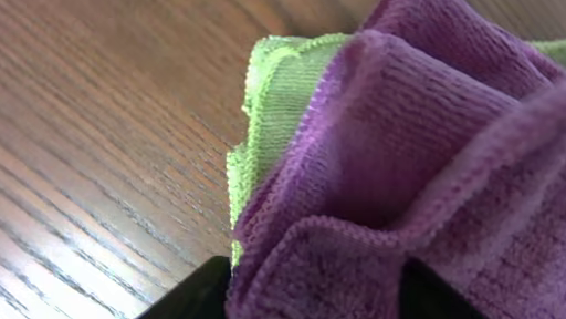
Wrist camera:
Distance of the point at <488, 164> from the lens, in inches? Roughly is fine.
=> 4
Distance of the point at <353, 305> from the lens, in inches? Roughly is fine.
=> 4
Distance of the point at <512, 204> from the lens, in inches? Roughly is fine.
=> 4
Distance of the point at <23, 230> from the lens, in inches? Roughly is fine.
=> 6
